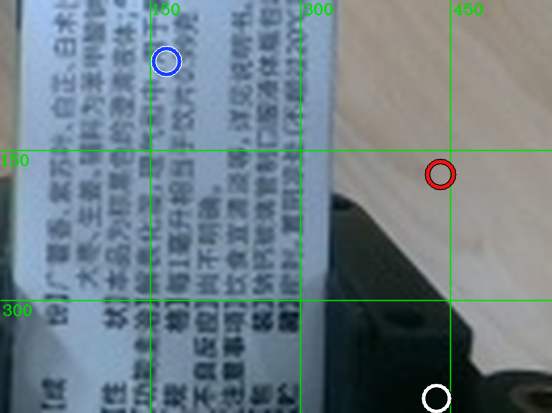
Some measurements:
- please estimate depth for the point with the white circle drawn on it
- 8.2 centimeters
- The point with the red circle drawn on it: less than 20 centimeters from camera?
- no
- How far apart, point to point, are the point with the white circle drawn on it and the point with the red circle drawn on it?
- 27.5 centimeters
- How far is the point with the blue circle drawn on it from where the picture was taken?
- 8.6 centimeters
